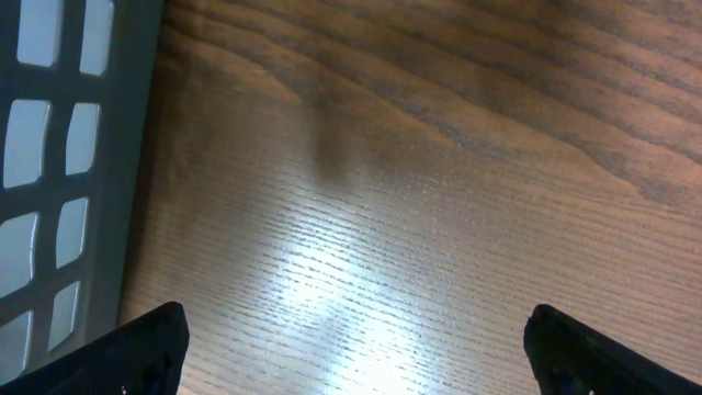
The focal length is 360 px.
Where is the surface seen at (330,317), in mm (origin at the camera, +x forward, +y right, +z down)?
(186, -14, 62)

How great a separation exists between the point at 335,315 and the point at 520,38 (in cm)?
15.7

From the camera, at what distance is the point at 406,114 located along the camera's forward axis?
0.164 meters

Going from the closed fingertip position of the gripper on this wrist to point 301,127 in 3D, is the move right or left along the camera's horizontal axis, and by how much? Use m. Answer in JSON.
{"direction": "left", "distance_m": 0.026}

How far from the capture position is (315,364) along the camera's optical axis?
7.56 inches

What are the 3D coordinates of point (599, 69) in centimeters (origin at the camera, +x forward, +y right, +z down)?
(15.3, 10.5, -5.7)

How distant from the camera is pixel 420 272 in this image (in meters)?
0.177

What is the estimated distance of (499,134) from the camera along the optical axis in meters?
0.162

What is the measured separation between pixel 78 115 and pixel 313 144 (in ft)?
0.292

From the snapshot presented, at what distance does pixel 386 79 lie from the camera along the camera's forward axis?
16.2cm

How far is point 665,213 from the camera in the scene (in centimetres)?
16.2

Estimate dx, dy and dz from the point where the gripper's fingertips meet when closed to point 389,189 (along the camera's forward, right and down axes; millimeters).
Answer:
(76, 16, -39)

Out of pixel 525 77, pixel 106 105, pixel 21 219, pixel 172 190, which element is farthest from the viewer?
pixel 172 190

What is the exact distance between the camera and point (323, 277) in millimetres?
182

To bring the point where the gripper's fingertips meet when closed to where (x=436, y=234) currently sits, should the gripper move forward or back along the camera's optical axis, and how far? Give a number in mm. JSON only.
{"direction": "forward", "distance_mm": 78}

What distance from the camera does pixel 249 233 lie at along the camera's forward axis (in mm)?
181

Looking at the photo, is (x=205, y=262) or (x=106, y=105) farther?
(x=205, y=262)

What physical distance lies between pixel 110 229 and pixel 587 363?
0.182 m

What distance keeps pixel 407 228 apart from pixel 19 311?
0.148 meters

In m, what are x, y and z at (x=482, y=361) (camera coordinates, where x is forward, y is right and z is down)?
(0.184, 0.065, 0.084)

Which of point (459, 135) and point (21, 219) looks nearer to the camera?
point (21, 219)

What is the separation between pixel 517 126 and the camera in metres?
0.161

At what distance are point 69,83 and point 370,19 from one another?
115 mm

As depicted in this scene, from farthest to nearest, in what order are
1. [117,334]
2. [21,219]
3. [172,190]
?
[172,190], [21,219], [117,334]

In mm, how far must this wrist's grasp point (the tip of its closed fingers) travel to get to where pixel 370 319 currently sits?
94

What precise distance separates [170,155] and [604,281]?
0.222 meters

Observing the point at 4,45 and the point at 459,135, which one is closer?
the point at 4,45
